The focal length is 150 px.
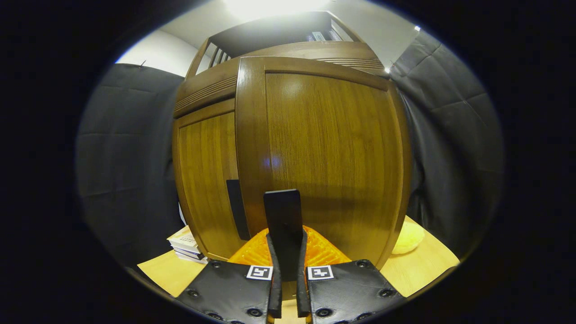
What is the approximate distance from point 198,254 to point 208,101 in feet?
1.980

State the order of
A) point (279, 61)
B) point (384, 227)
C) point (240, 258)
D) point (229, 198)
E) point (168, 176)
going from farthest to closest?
point (168, 176)
point (229, 198)
point (384, 227)
point (279, 61)
point (240, 258)

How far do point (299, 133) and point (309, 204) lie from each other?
0.092 meters

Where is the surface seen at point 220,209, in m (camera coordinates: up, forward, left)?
(-0.116, 0.296, 0.158)

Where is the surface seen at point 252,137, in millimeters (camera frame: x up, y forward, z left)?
(33, 148, 39)

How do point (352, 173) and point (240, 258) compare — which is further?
point (352, 173)

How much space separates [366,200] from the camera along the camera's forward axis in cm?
16.9

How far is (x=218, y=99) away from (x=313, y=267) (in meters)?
0.355

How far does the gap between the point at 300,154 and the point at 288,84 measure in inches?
3.78

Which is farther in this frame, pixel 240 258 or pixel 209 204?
pixel 209 204

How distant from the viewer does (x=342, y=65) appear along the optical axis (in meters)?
0.207

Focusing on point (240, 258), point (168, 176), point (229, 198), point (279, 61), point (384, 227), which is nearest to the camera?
point (240, 258)

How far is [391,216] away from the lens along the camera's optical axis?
0.180 meters

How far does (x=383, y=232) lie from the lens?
7.15 inches

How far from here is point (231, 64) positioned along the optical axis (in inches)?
10.25

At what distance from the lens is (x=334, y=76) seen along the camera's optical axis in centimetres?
14.8

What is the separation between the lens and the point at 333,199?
0.538ft

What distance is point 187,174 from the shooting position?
307mm

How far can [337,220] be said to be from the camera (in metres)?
0.167

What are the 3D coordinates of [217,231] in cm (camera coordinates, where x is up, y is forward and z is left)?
(-20.2, 31.4, 19.1)

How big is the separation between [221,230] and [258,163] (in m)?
0.283

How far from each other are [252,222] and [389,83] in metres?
0.304

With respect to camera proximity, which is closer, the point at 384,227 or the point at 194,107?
the point at 384,227
